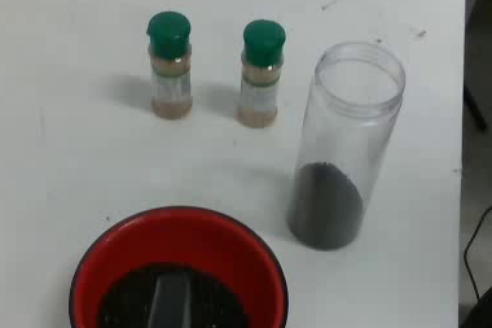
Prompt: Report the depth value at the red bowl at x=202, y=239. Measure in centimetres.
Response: 60.8 cm.

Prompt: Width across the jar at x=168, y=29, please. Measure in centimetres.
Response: 3.3 cm.

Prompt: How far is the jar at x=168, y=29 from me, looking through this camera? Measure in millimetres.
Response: 652 mm.

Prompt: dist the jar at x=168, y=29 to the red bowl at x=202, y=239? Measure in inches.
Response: 7.1 in.

